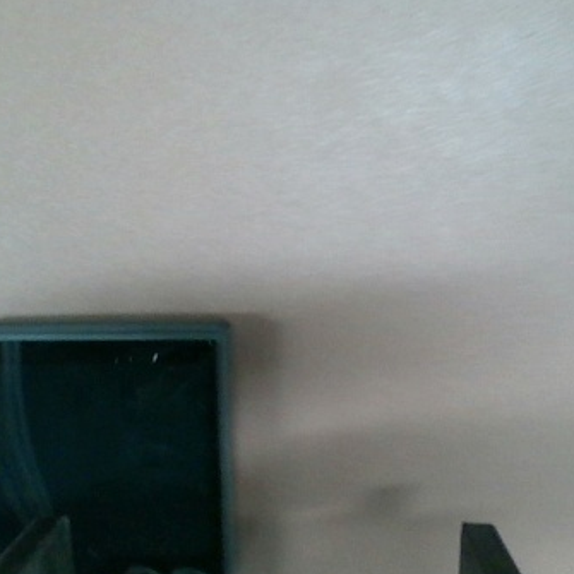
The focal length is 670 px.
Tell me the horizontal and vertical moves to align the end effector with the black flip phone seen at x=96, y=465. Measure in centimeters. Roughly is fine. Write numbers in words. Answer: left: five centimetres / up: one centimetre
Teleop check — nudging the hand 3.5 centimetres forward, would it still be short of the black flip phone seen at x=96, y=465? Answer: no
